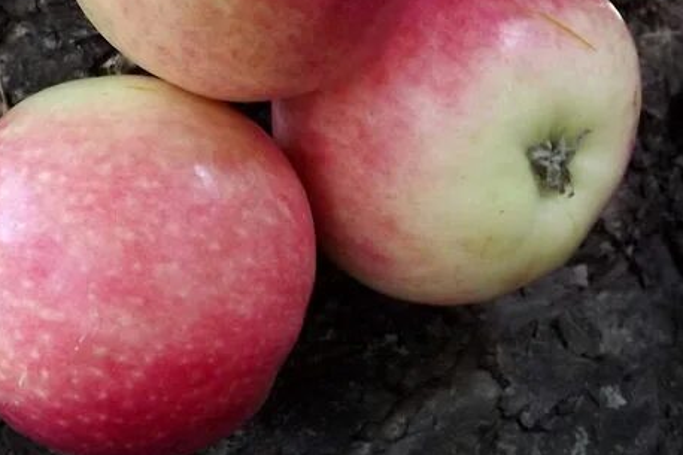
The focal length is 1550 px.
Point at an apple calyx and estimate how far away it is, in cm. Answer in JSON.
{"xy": [555, 163], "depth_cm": 27.6}
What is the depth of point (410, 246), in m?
0.28
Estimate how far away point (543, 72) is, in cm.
27.5
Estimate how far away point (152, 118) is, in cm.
27.3
